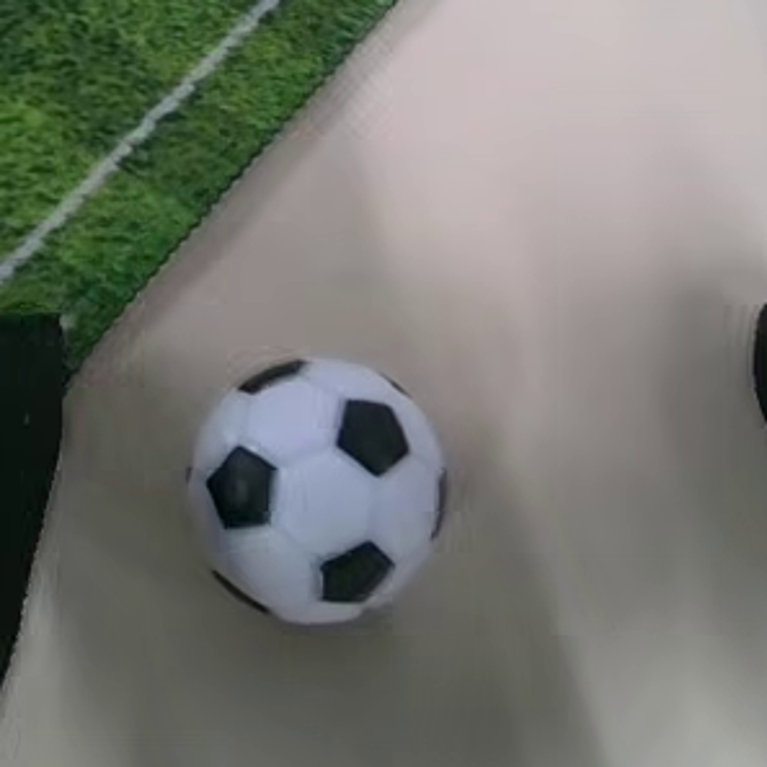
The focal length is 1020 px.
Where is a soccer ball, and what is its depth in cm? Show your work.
Pixel: (316, 491)
Opposite edges: (274, 364), (363, 609)
Apparent size = sqrt((363 - 274)^2 + (609 - 364)^2) = 261 px
Real size ≈ 2.3 cm
Depth = focal length * real size / apparent size = 1020 * 2.3 / 261 = 9.0 cm
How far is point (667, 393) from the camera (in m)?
0.11
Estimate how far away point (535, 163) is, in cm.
11.7
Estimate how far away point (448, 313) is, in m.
0.11
